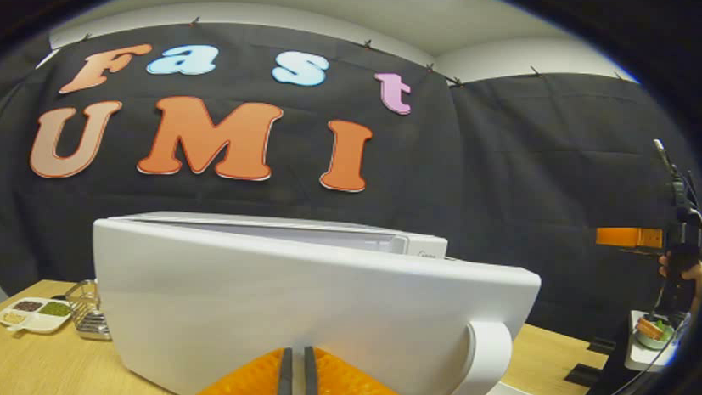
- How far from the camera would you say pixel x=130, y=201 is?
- 56.0 centimetres
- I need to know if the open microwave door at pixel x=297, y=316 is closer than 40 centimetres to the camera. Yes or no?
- yes
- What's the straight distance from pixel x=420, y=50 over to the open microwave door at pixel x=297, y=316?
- 242.3 centimetres
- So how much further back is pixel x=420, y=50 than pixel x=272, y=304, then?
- 178.5 centimetres
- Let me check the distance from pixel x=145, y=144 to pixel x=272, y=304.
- 71.8 centimetres
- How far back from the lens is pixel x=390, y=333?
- 14.0 centimetres
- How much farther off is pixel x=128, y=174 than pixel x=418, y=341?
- 41.9 centimetres
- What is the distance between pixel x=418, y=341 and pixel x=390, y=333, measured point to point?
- 1.9 centimetres
